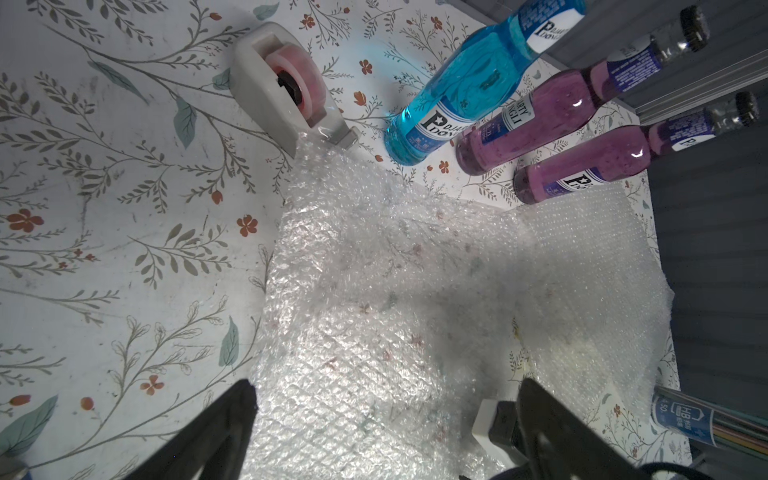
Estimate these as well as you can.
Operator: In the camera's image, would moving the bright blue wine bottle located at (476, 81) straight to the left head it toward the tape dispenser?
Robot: yes
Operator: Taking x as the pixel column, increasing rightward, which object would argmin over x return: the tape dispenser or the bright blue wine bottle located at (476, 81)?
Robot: the tape dispenser
